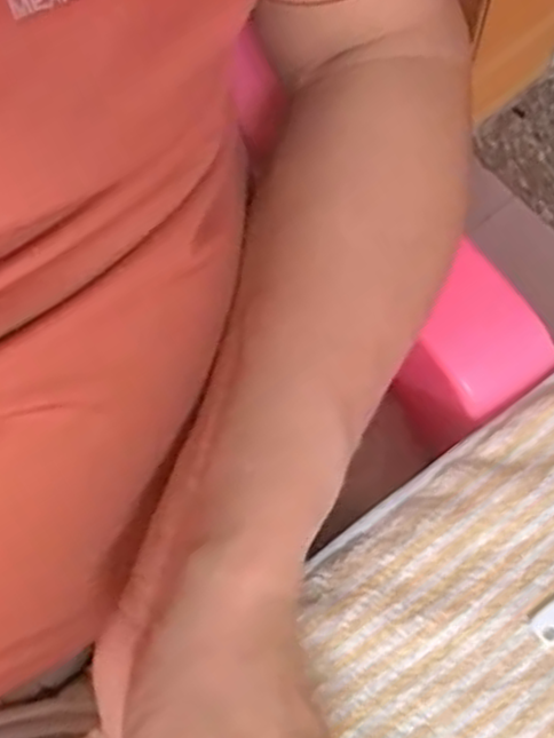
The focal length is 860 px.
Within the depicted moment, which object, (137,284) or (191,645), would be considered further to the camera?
(137,284)

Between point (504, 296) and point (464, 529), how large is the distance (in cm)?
10.4

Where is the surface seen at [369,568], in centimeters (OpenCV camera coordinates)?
(3.5, 7.4, 32.1)

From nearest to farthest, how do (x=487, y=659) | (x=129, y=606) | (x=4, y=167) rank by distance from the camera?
1. (x=4, y=167)
2. (x=129, y=606)
3. (x=487, y=659)

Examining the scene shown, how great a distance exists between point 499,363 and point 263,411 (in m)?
0.147

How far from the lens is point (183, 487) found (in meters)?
0.274

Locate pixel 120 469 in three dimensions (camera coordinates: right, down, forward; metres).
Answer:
(-0.050, 0.032, 0.283)

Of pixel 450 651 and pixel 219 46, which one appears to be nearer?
pixel 219 46

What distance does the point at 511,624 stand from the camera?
31.2cm

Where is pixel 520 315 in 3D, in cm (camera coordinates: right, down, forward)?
(10.4, -2.3, 36.0)

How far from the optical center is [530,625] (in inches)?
12.28

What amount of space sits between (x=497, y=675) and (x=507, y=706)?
0.011 metres

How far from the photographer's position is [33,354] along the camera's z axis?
0.255 meters

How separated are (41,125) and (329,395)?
4.63 inches

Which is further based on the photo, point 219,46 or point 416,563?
point 416,563

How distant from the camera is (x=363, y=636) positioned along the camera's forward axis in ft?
1.025

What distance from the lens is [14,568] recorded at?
280 mm

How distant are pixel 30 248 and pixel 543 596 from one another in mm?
217

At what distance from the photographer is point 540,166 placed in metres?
0.939

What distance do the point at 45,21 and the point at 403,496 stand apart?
8.33 inches

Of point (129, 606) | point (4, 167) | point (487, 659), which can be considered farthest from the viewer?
point (487, 659)

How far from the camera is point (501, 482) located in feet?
1.072

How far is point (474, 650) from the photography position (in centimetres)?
31.0
